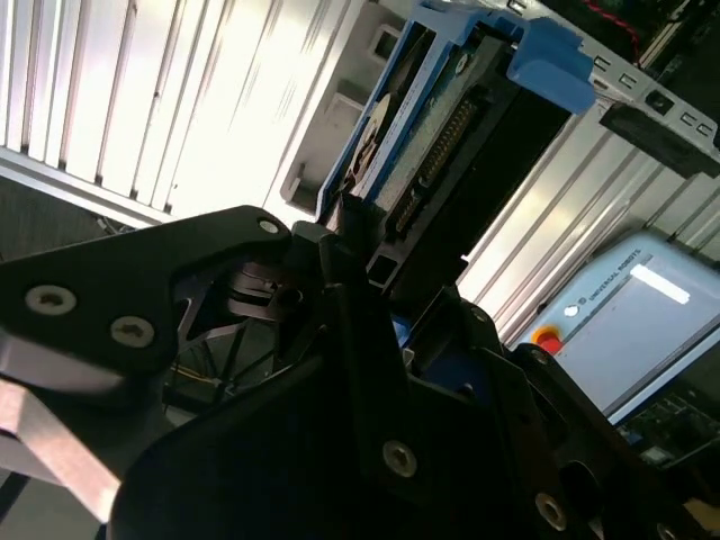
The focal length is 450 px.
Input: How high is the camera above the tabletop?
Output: The camera is at 0.479 meters.
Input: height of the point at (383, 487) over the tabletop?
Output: It's 0.445 meters up.
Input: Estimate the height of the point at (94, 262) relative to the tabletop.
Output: It's 0.415 meters up.
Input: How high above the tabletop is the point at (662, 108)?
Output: It's 0.176 meters up.
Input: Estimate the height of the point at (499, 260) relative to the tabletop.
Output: Its height is 0.000 meters.
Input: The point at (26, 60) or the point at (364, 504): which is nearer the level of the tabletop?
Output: It's the point at (26, 60).
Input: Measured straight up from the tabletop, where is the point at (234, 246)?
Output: It's 0.396 meters up.
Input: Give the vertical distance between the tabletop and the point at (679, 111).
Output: It's 0.176 meters up.
